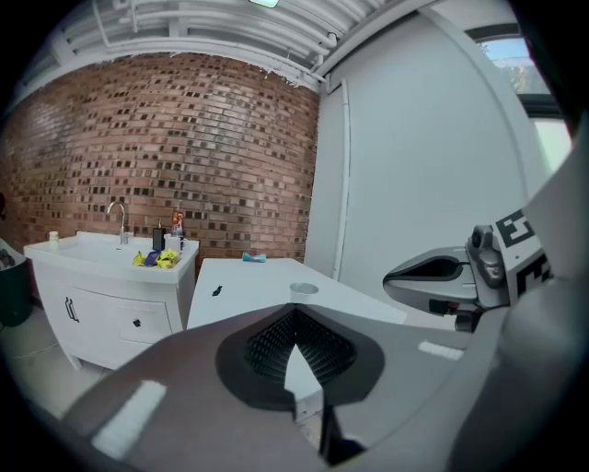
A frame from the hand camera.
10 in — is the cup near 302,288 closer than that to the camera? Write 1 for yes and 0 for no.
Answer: 0
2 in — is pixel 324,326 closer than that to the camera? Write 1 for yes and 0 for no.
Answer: 0
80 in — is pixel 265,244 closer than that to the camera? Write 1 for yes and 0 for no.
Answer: 1
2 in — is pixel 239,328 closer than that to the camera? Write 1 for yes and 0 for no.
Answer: 0
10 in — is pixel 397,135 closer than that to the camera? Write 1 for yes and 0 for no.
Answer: 0
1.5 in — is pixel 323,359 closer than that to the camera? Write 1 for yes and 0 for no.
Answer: 0
